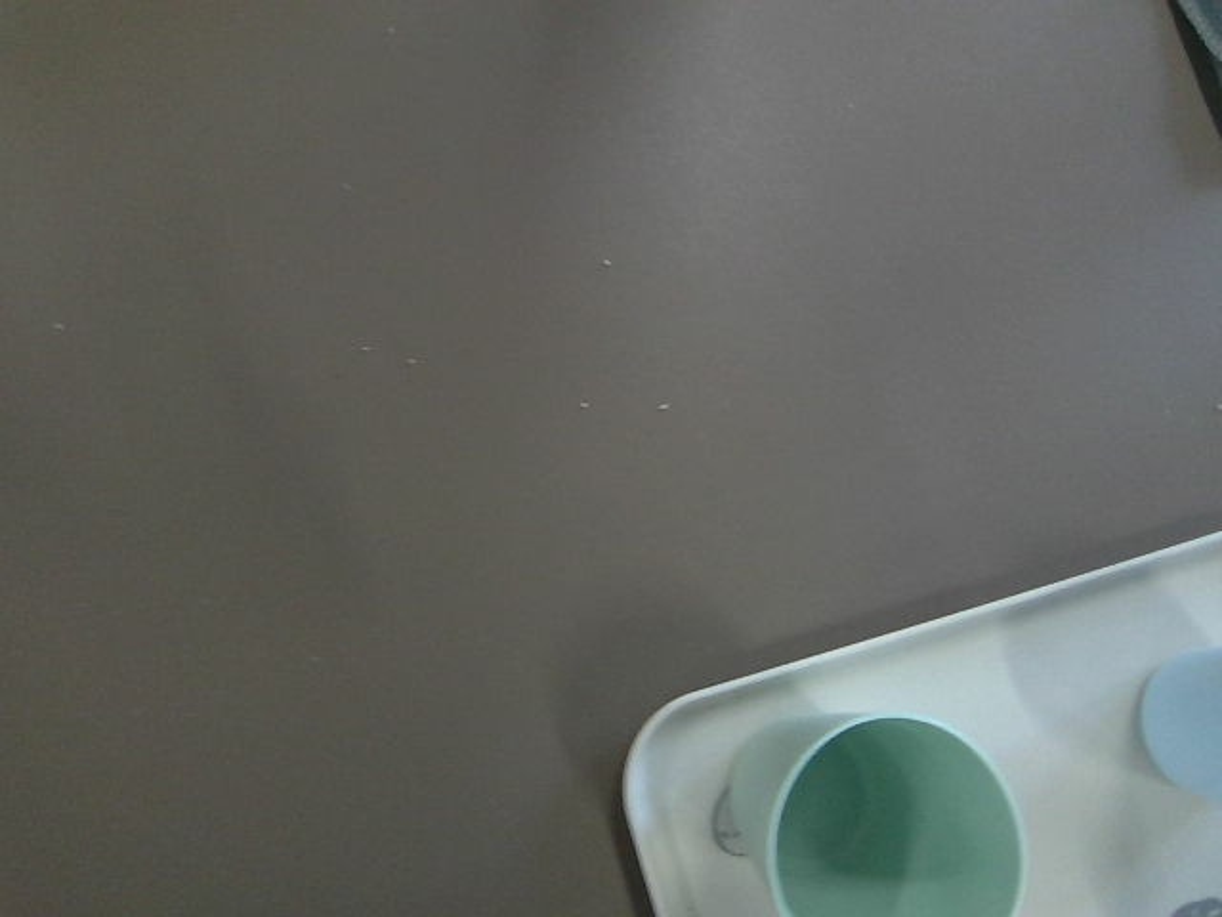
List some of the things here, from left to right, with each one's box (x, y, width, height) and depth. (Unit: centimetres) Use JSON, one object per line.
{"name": "white tray", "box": [624, 533, 598, 384], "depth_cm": 34.5}
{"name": "light green cup", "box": [729, 714, 296, 203], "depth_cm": 32.0}
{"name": "light blue cup", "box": [1140, 648, 82, 154], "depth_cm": 34.6}

